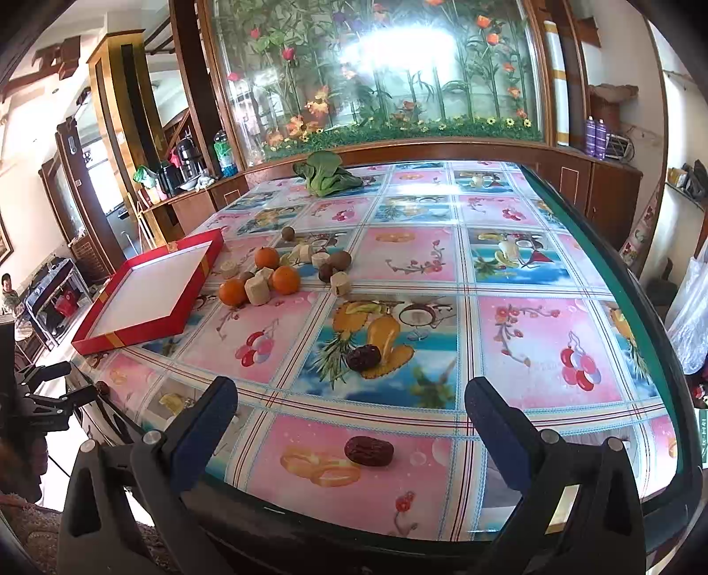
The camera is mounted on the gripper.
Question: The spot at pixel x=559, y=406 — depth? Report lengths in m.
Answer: Approx. 0.136 m

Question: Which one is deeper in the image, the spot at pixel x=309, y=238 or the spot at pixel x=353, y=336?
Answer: The spot at pixel x=309, y=238

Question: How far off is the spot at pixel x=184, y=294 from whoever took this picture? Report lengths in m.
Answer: Approx. 0.301 m

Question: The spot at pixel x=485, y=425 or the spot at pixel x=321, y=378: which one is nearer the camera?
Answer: The spot at pixel x=485, y=425

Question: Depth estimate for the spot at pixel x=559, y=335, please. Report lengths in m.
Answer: Approx. 0.181 m

